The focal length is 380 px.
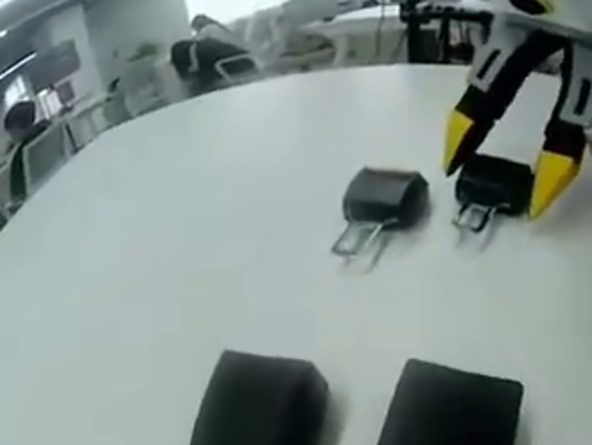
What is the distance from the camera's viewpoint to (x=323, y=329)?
0.198m

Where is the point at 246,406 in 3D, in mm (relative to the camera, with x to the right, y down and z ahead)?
(-23, 72, 142)

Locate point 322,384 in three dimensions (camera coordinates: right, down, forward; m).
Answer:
(0.010, 0.071, 0.156)

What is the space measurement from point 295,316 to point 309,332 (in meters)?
0.015

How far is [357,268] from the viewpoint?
22.7 cm

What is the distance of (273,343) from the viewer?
200 millimetres

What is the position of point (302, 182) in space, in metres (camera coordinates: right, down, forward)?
(0.004, -0.035, 0.327)

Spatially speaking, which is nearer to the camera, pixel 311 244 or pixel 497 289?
pixel 497 289

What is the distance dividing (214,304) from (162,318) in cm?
4.1

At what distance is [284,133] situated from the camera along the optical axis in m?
0.431

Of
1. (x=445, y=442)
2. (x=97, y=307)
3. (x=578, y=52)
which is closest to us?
(x=445, y=442)

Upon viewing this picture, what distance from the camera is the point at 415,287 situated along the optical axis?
0.204m

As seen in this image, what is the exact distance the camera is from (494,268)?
200 millimetres

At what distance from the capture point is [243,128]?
0.486 metres

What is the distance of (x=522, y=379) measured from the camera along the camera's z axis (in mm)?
141

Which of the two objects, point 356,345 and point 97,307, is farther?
point 97,307

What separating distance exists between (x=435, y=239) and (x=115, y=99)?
2681 mm

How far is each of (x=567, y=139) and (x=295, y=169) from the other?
8.97 inches

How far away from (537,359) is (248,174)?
29.4cm

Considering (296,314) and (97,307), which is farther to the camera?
(97,307)

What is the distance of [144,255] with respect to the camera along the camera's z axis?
311mm

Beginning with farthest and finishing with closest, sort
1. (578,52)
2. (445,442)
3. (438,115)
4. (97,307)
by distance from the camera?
(438,115), (97,307), (578,52), (445,442)

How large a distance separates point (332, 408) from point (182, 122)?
1.884ft
